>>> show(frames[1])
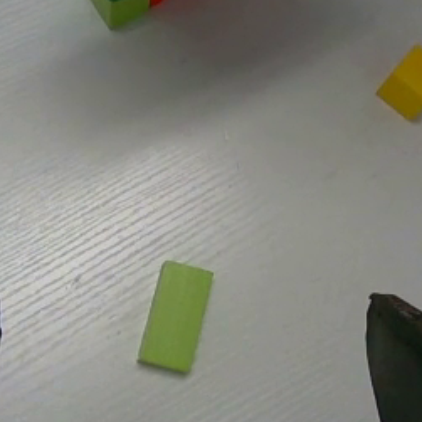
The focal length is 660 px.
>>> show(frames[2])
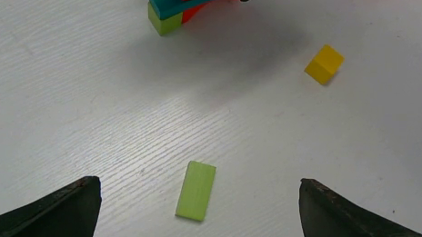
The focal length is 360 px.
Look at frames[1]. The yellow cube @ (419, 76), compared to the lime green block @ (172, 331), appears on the right side in the image.
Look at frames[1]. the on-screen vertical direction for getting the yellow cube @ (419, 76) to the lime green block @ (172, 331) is down
